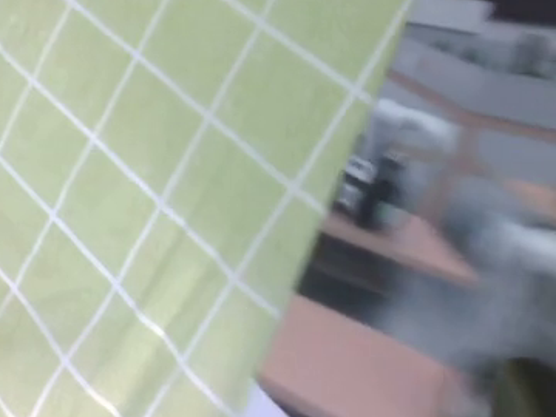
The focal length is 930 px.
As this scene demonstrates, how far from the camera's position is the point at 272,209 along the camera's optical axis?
1.118ft

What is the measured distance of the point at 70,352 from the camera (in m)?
0.386

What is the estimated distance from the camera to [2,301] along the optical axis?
411mm

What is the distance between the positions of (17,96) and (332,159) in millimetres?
170

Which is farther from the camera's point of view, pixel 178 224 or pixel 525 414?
pixel 178 224

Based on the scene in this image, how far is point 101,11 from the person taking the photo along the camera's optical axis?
0.396 metres

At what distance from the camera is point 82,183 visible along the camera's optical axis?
394 mm

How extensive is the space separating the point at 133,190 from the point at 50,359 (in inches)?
3.20

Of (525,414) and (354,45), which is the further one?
(354,45)

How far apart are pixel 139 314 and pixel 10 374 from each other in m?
0.076

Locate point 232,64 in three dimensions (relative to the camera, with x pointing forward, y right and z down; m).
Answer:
(0.356, -0.017, -0.055)

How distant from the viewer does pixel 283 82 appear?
0.343 metres

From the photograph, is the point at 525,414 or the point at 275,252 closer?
the point at 525,414

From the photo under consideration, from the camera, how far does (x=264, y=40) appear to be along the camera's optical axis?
349mm

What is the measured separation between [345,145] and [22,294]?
16.8cm

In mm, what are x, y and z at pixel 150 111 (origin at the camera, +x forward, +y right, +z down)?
(376, -52, -39)

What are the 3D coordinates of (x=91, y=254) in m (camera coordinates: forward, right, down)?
(0.387, -0.078, 0.019)

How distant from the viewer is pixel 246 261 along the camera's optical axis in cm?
34.5

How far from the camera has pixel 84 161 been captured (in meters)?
0.394

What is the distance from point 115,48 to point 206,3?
0.162 feet
